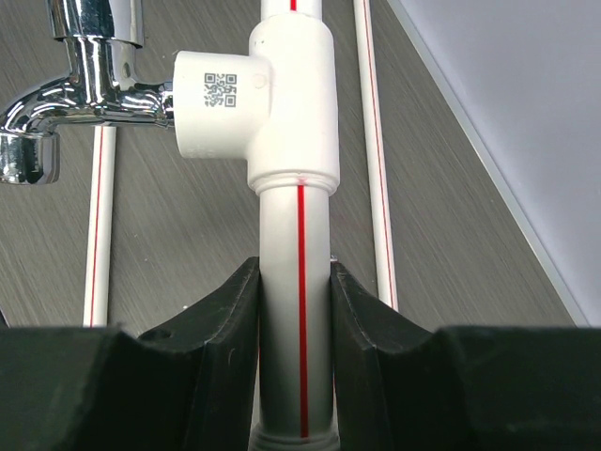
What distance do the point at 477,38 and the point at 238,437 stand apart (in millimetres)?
638

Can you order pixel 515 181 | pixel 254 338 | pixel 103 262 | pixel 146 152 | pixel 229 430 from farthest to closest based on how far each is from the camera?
pixel 515 181
pixel 146 152
pixel 103 262
pixel 254 338
pixel 229 430

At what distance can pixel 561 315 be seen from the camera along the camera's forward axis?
57.8cm

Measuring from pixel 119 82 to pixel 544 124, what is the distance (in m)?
0.578

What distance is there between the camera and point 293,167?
4.79 inches

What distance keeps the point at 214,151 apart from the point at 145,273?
15.62 inches

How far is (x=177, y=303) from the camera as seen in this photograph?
0.476 meters

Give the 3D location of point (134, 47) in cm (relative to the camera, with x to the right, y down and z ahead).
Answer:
(-5.6, -5.9, 12.1)

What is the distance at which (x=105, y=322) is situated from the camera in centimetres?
44.7

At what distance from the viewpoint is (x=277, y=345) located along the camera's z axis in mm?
116

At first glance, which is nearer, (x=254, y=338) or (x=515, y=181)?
(x=254, y=338)

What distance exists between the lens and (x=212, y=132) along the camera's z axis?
0.404ft

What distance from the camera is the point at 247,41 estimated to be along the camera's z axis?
1.849ft

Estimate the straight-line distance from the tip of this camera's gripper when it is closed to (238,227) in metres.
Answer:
0.369

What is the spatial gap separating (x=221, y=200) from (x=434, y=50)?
0.446 meters

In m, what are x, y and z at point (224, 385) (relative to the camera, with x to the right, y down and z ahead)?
(-0.014, 0.030, 0.069)

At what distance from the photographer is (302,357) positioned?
0.114 metres

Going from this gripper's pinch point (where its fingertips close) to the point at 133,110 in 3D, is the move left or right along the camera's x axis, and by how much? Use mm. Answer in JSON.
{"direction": "left", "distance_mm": 54}

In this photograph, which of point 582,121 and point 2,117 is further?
point 582,121

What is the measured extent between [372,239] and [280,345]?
44.1cm

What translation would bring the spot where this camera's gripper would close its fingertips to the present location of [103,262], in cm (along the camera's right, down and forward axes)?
(-24.2, 2.8, 30.2)

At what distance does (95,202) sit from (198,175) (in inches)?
5.26

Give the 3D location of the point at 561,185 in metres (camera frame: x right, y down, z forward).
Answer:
(0.383, -0.058, 0.538)

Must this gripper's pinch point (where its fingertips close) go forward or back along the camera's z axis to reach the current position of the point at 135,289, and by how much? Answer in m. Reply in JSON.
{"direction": "forward", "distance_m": 0.320}

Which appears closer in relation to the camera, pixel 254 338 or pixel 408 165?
pixel 254 338

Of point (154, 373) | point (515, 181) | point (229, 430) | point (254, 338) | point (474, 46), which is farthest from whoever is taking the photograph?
point (515, 181)

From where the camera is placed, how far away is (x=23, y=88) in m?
0.489
